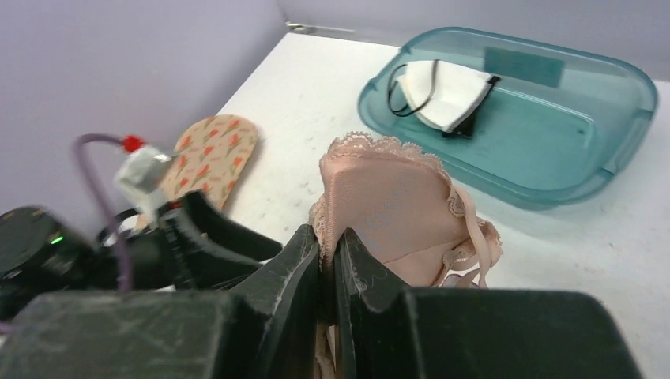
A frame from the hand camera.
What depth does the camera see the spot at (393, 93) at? 23.6 inches
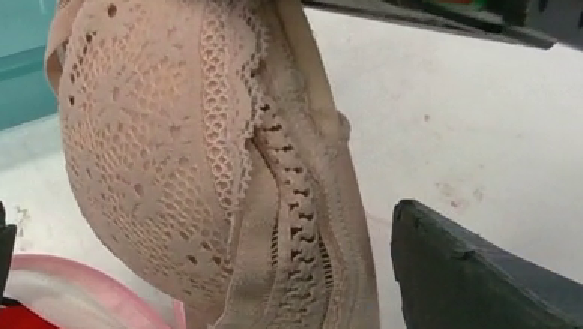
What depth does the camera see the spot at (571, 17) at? 4.0 inches
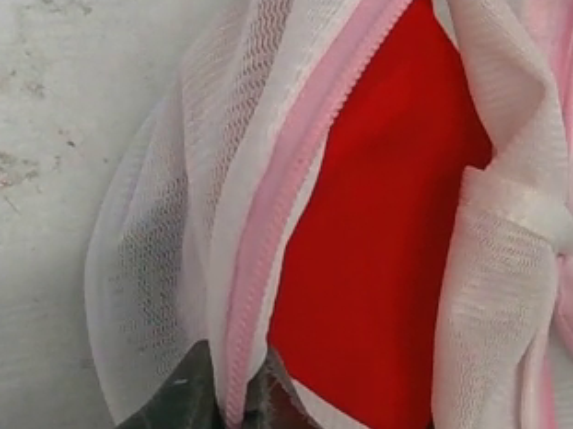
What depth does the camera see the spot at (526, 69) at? 7.8 inches
